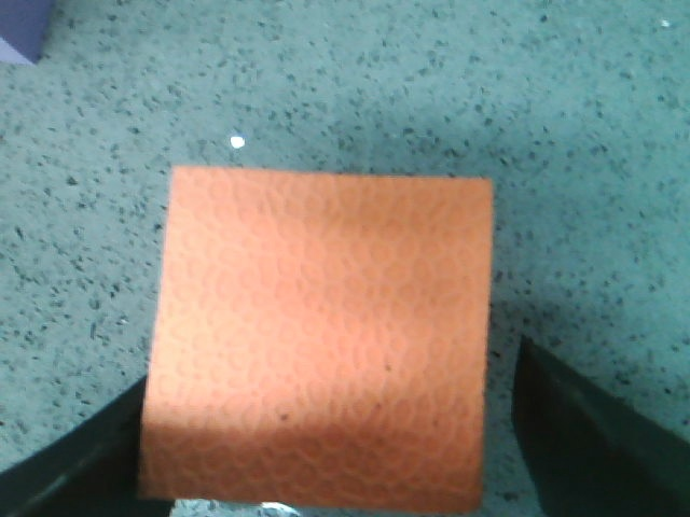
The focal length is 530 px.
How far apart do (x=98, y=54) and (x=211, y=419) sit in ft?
0.440

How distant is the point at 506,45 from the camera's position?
0.553ft

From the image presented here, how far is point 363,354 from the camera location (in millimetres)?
93

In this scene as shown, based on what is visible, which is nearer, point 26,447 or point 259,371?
point 259,371

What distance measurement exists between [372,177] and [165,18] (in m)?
0.115

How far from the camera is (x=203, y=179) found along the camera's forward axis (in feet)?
0.325

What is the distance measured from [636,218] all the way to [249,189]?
0.393 ft

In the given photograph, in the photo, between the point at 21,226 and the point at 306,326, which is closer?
the point at 306,326

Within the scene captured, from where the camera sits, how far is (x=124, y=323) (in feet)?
0.515

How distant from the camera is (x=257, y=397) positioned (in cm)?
9.2

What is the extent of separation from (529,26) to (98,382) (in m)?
0.170

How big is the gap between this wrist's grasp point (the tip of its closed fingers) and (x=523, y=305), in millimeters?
64

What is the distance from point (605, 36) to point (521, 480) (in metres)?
0.136

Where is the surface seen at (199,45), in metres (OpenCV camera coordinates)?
(-0.045, -0.064, 0.171)

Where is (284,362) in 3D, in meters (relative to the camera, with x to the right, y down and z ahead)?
(-0.010, 0.020, 0.093)

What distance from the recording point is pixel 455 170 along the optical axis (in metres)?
0.162

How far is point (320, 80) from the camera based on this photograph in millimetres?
168

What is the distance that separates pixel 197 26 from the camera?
0.173 metres

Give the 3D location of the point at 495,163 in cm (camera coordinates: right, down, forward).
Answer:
(4.7, -2.5, 16.2)

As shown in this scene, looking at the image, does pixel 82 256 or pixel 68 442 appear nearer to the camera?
pixel 68 442

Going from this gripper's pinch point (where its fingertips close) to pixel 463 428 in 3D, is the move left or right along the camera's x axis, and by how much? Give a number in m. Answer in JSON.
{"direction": "right", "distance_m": 0.018}

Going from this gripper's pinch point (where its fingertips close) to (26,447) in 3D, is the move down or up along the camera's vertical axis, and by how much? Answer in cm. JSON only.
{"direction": "down", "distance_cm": 2.5}

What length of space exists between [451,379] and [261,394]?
3.3 centimetres

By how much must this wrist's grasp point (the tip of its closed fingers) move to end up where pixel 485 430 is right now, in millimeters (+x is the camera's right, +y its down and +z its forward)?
(37, 20, 32)

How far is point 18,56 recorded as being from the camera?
166mm
